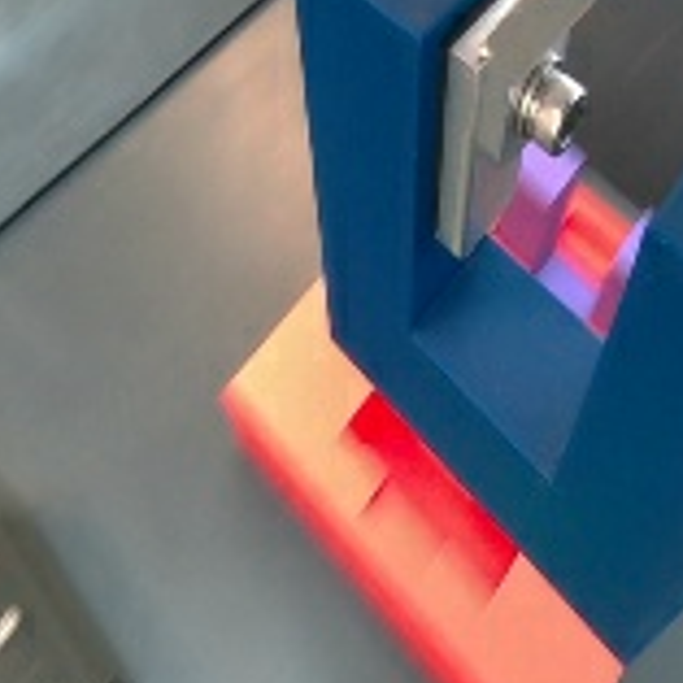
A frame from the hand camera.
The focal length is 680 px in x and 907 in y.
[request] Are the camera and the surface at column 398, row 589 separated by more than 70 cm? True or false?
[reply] false
